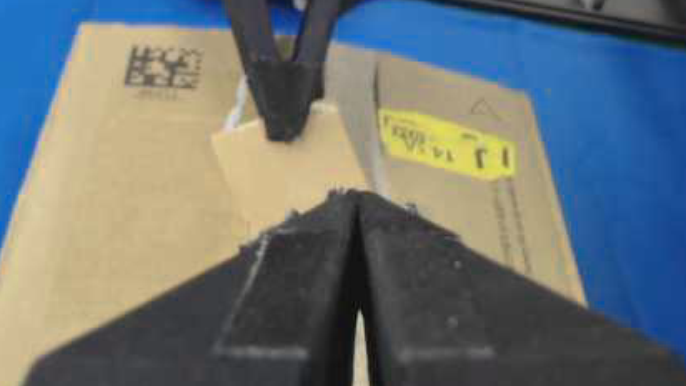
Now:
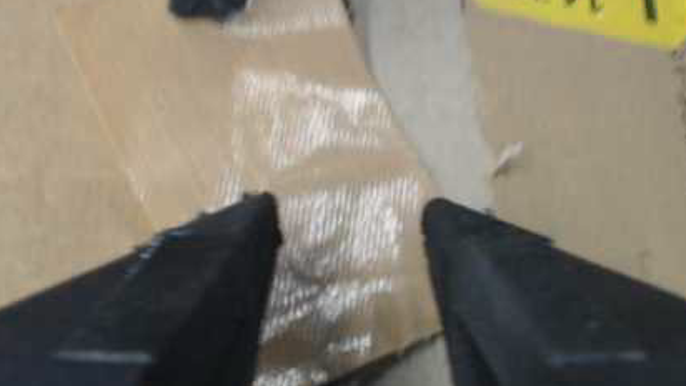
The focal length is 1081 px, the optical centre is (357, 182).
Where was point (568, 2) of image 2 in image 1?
[436, 156]
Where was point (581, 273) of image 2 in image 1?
on the gripper
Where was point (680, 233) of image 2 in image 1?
[490, 251]
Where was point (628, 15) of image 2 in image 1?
[468, 164]
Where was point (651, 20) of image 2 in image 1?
[480, 167]
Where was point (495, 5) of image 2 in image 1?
[398, 155]
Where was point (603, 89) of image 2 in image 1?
[454, 193]
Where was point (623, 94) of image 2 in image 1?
[464, 196]
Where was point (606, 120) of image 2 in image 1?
[455, 205]
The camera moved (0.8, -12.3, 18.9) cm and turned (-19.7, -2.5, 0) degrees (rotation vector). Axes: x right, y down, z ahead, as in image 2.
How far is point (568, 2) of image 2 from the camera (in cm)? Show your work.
Match in image 1: (436, 156)
Lens distortion: small
Without the rotation = (436, 156) rotated by (19.7, 2.5, 0) degrees = (491, -236)
Shift in y = -236 - 2 = -238 px
Pixels from centre = -236 - 182 = -418 px
Depth = (focal length * move down - pixels from centre * move ahead) / shift = (1081 * (-12.3) - (-418) * 18.9) / (-238) = (-13296.3 - (-7900.2)) / (-238) = -5396.1 / (-238) = 22.7 cm
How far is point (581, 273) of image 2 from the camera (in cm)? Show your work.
Match in image 1: it moves with the camera, so can't triangulate
Estimated depth ≈ 12.2 cm
